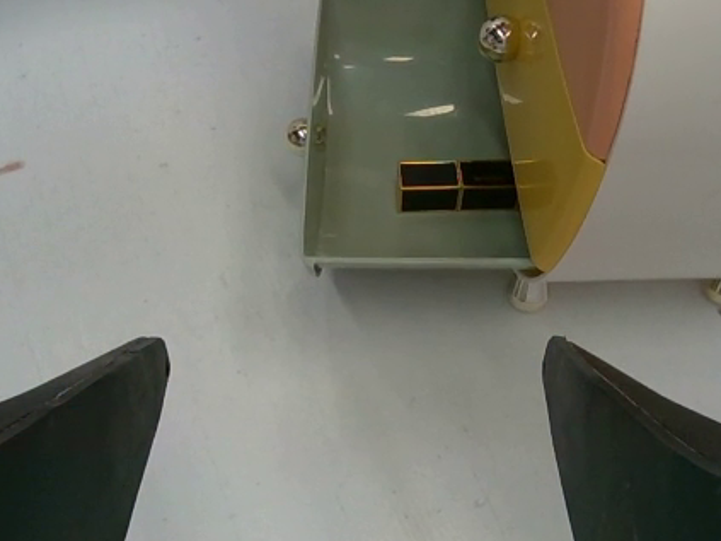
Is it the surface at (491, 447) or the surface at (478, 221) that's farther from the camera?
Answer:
the surface at (478, 221)
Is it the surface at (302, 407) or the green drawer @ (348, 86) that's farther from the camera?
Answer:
the green drawer @ (348, 86)
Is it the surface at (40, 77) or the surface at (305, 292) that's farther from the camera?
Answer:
the surface at (40, 77)
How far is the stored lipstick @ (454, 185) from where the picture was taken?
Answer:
0.398 meters
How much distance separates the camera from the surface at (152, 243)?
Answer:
0.429 meters
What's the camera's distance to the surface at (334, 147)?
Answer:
0.438 meters
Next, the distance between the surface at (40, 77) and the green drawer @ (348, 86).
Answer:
0.236 meters
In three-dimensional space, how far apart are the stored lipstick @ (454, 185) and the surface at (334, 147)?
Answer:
0.088 meters
